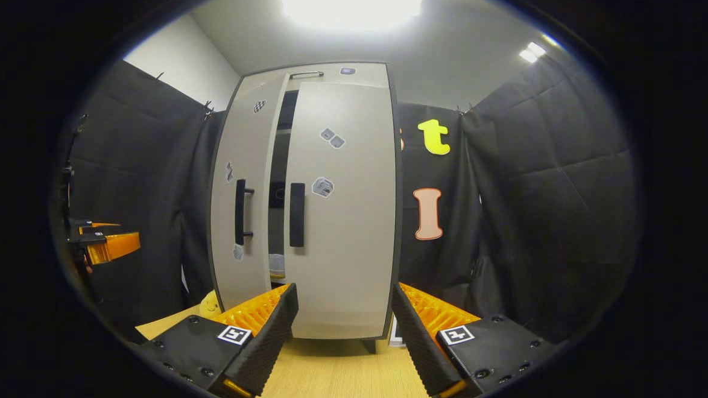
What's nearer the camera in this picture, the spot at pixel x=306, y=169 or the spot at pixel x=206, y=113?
spot at pixel x=306, y=169

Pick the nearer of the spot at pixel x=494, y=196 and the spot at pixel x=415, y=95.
spot at pixel x=494, y=196

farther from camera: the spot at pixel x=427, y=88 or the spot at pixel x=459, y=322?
spot at pixel x=427, y=88

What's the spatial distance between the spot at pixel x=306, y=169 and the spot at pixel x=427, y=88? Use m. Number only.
1.25

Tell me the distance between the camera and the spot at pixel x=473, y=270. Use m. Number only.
0.89

